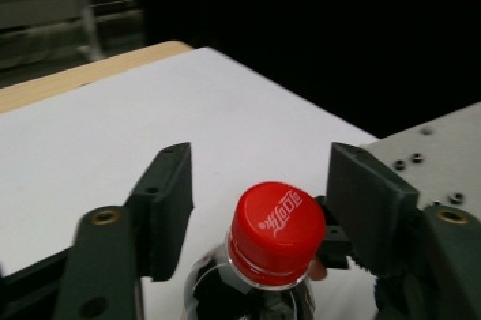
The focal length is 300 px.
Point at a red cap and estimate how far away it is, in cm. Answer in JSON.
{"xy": [278, 225], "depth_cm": 11.4}
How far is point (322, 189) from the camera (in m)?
0.383
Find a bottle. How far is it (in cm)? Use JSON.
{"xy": [267, 275], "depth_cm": 12.0}
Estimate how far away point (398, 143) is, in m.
0.139
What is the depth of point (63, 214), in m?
0.302
